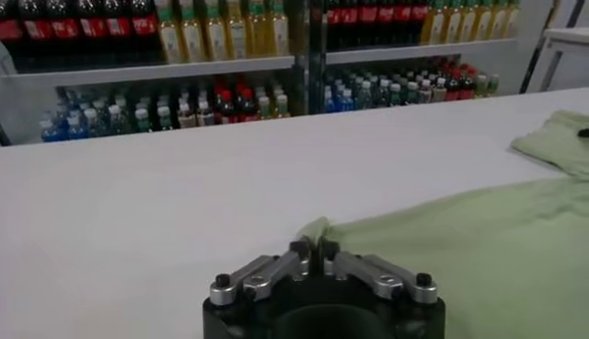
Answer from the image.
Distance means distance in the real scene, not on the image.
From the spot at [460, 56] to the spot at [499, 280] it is 169.4 cm.
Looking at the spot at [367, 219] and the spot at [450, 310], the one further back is the spot at [367, 219].
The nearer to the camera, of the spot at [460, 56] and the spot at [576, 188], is the spot at [576, 188].
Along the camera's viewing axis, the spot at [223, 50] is 102.0 cm out.
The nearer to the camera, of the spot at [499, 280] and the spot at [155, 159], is the spot at [499, 280].
